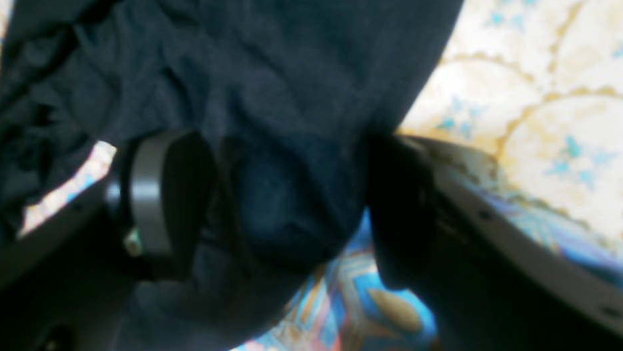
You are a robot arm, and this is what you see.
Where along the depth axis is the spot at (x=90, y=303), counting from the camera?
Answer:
Somewhere near 2.8 inches.
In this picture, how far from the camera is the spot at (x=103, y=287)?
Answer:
Roughly 3.0 inches from the viewpoint.
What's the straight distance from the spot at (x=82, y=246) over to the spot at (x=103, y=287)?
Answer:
They're about 0.5 inches apart.
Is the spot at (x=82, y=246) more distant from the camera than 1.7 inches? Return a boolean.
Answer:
True
